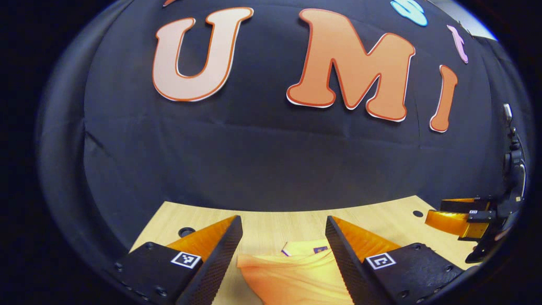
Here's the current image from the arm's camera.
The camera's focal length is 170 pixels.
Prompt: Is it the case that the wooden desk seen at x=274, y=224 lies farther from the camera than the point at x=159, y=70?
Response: yes

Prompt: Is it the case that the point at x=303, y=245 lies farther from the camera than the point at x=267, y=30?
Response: yes

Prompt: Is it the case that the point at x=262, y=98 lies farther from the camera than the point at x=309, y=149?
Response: no

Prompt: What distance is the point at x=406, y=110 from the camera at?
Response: 39.1 centimeters

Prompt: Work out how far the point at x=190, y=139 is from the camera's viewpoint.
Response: 40.9 centimeters

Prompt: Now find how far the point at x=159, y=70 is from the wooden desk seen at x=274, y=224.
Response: 60.6 centimeters

